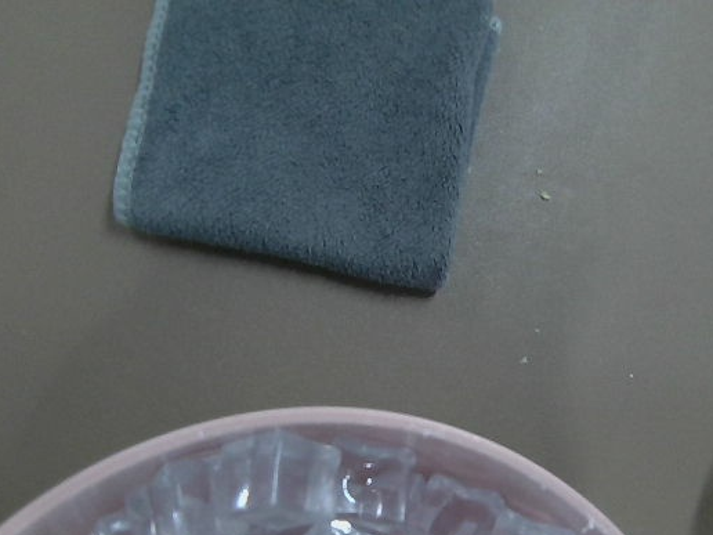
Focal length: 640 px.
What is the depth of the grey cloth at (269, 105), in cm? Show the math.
Real span ≈ 12.3 cm
Edges: (141, 78), (469, 149)
Span in pixels = √((469 − 141)² + (149 − 78)²) = 336 px
Distance from the camera = focal length × real span / span in pixels = 640 × 12.3 / 336 = 23.4 cm
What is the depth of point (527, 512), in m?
0.178
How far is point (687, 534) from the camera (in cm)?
26.4
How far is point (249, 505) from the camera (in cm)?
16.7
